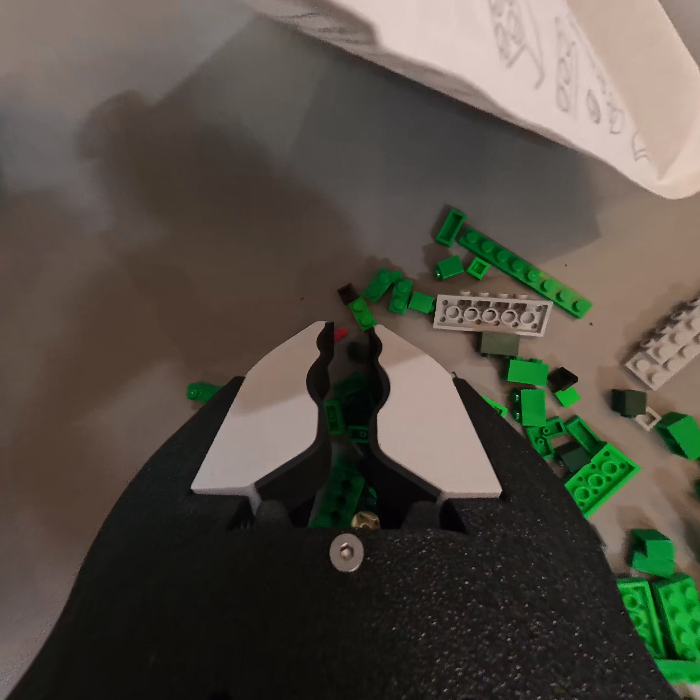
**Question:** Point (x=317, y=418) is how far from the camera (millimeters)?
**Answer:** About 79 millimetres from the camera.

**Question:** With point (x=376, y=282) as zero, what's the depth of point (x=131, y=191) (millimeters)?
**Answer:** Approximately 26 millimetres.

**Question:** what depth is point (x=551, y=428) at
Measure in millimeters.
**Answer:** Roughly 134 millimetres.

